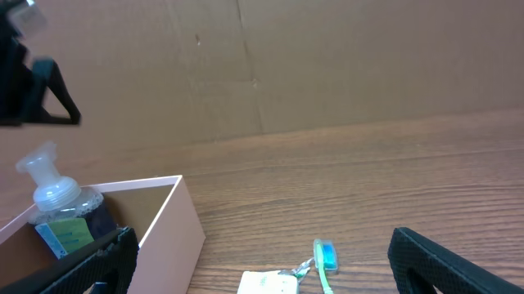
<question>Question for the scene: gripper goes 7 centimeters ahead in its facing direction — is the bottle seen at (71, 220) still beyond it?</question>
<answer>Yes.</answer>
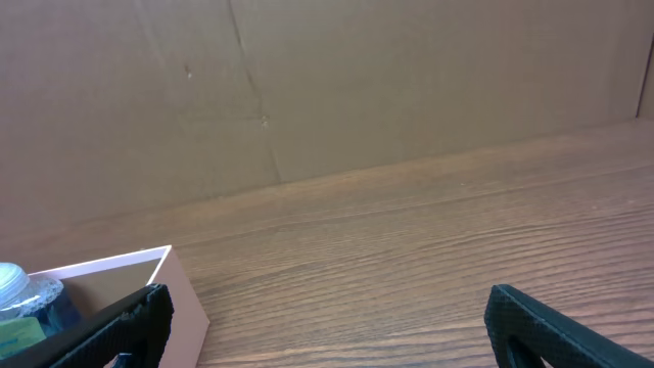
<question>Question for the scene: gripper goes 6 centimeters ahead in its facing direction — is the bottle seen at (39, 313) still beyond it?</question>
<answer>Yes.</answer>
